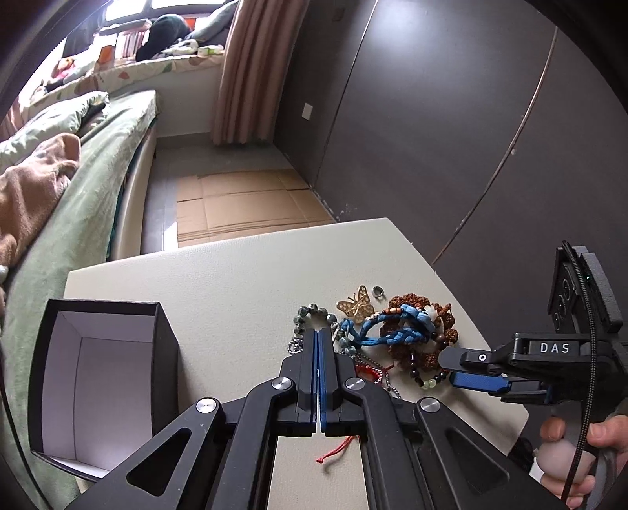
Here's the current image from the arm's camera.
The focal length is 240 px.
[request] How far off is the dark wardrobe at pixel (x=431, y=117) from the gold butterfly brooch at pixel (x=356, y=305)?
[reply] ~649 mm
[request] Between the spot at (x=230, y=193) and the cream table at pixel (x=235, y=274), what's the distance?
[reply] 953 mm or so.
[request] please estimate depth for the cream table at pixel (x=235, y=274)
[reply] Close to 223 mm.
